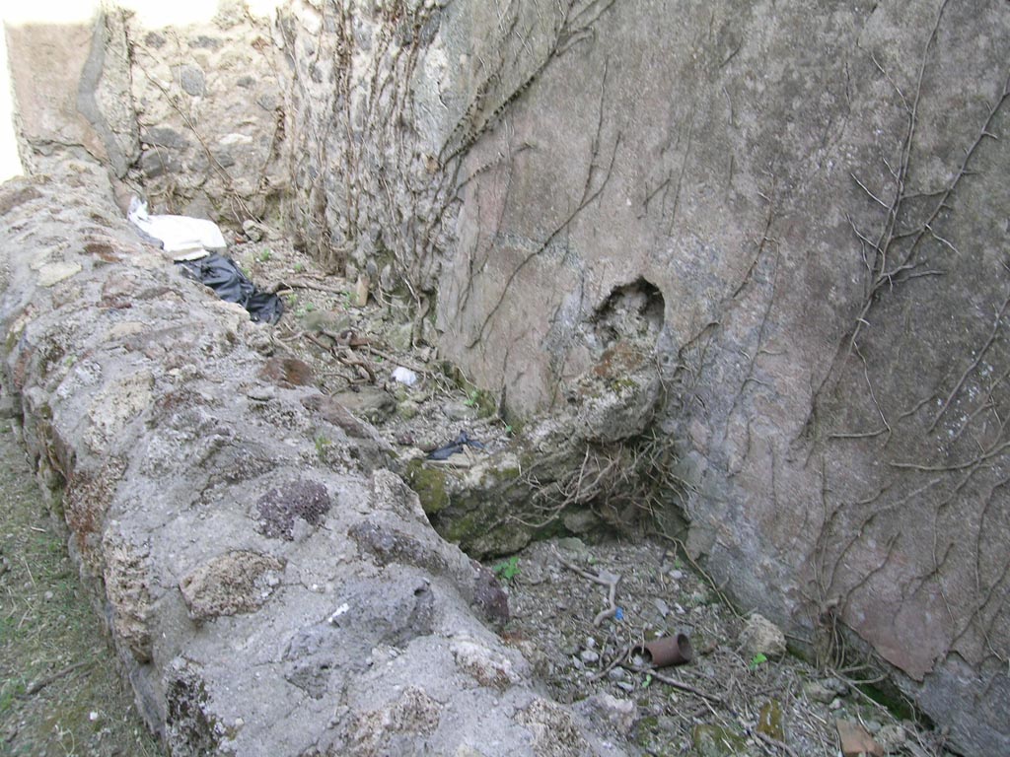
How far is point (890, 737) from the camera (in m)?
1.873
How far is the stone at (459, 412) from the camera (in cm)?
320.0
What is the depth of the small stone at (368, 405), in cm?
318.1
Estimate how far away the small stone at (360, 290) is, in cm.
456.3
